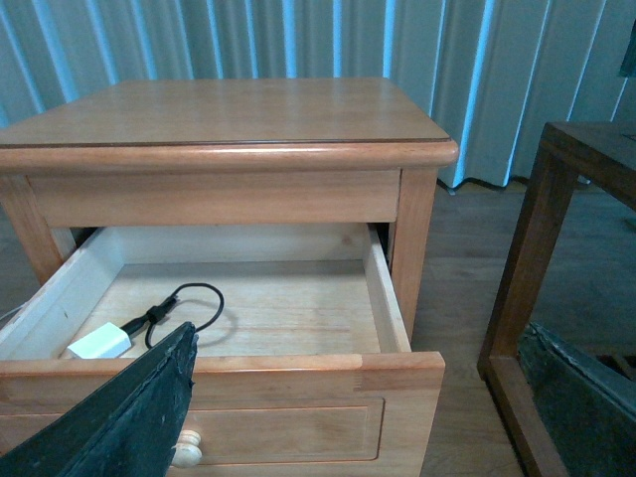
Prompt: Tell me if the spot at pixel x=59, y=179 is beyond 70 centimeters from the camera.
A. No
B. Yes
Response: A

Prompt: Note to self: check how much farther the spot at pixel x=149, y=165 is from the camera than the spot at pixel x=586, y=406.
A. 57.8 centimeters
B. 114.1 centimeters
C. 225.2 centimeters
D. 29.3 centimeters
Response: D

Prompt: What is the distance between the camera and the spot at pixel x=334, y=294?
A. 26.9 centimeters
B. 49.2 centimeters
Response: B

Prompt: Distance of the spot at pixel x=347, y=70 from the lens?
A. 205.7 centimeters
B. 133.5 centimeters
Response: B

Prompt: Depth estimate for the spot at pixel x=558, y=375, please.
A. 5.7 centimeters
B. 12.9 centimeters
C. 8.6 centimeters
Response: C

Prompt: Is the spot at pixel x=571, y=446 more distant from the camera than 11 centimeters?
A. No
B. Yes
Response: A

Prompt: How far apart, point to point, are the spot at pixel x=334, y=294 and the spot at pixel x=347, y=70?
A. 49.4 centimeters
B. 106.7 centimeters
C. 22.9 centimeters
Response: B

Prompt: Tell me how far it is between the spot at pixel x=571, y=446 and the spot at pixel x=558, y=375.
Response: 1.5 centimeters

